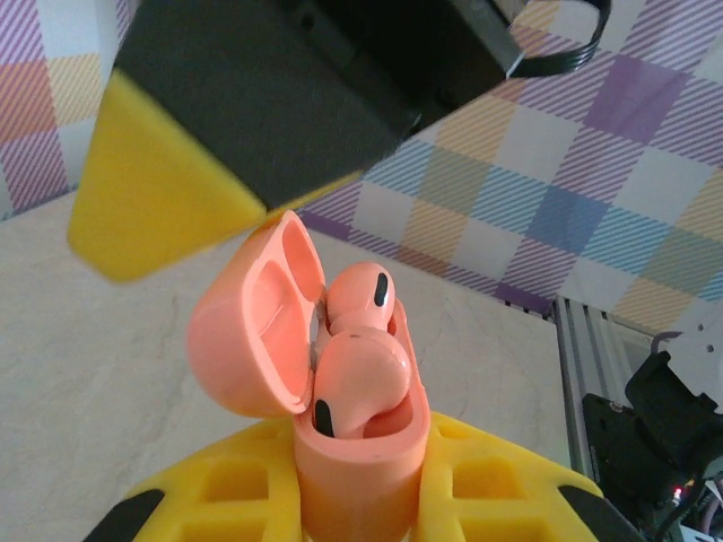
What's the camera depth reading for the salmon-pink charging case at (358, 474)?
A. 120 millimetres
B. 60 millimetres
B.
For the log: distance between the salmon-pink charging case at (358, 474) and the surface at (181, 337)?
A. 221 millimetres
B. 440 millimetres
B.
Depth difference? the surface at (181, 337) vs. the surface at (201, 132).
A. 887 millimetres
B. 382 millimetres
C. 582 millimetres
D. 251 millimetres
B.
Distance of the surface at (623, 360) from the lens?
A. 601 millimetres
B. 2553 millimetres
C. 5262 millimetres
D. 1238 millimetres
A.
